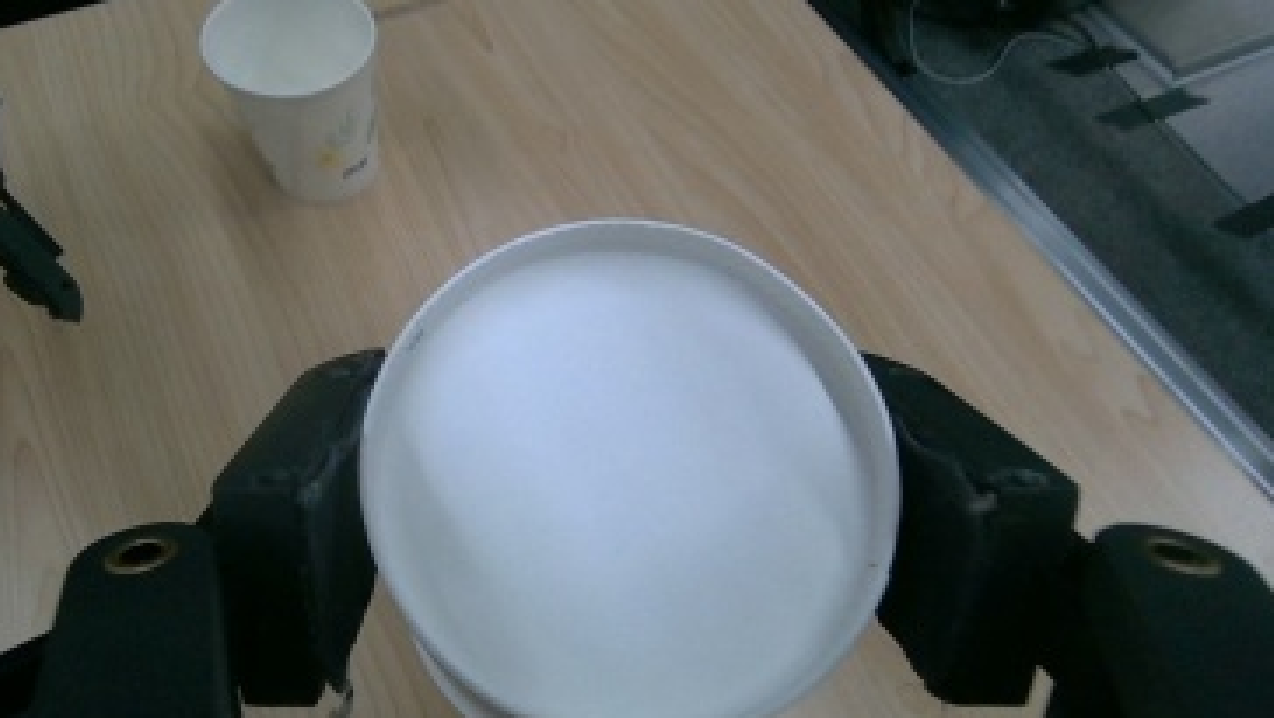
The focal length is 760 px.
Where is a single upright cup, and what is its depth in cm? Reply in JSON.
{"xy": [295, 89], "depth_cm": 33.9}
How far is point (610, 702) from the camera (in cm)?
7.2
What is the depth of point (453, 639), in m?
0.074
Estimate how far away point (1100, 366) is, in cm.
35.6
